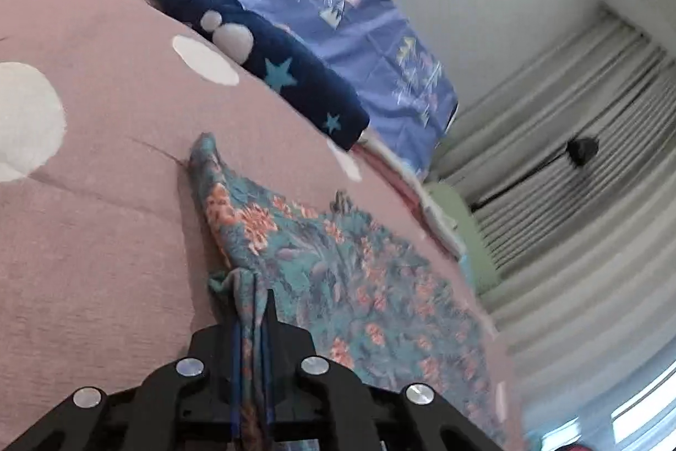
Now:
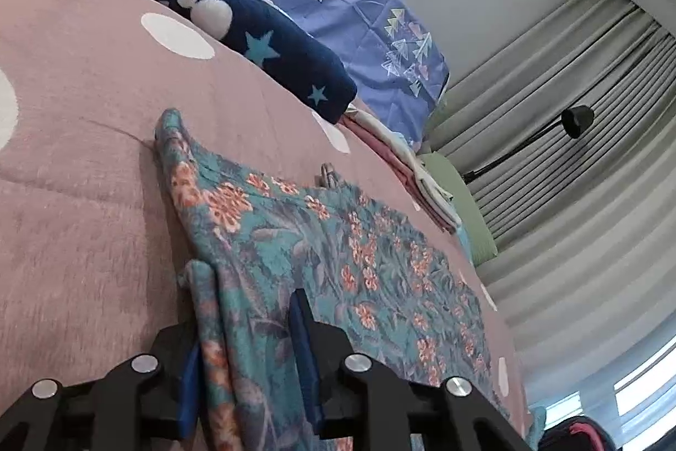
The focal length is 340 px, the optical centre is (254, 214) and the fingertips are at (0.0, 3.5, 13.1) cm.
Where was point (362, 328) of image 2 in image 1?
[372, 344]
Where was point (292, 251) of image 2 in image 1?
[311, 271]
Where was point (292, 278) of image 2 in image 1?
[310, 294]
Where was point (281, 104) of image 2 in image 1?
[299, 131]
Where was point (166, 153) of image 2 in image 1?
[203, 174]
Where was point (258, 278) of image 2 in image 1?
[279, 293]
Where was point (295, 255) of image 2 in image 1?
[315, 274]
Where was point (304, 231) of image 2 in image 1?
[322, 252]
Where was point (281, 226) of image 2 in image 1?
[302, 247]
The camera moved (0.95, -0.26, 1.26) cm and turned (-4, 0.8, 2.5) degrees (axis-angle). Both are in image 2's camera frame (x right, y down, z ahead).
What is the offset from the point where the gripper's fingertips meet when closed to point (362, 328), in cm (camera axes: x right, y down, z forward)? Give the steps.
In image 1: (372, 344)
Lens distortion: too large to triangulate
Estimated depth: about 16.5 cm
Right of the camera: about 5.7 cm
Down from the camera: about 6.0 cm
From the fingertips = (right, down, depth) - fingertips = (5.7, 6.0, 16.5) - (0.0, 3.5, 13.1) = (5.7, 2.5, 3.4) cm
If I closed now, would that point be between the fingertips? no
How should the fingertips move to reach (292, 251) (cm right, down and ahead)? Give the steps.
In image 1: (311, 271)
Lens distortion: small
Corrected for the turn = (311, 271) rotated by (4, -0.8, -2.5) degrees = (308, 244)
Parallax in x = 308 - 292 = 16 px
Pixels from centre = 308 - 254 = 54 px
Depth = (focal length * move right - pixels from centre * move ahead) / parallax = (340 * 0.95 - 54 * 1.26) / 16 = (323 - 68.04) / 16 = 254.96 / 16 = 15.9 cm
Right of the camera = (x - centre x) * depth / focal length = (292 - 254) * 15.9 / 340 = 1.8 cm
Down from the camera = (y - centre y) * depth / focal length = (251 - 214) * 15.9 / 340 = 1.7 cm
From the fingertips = (right, down, depth) - fingertips = (1.8, 1.7, 15.9) - (0.0, 3.5, 13.1) = (1.8, -1.8, 2.8) cm
If I closed now, would that point be between the fingertips? no
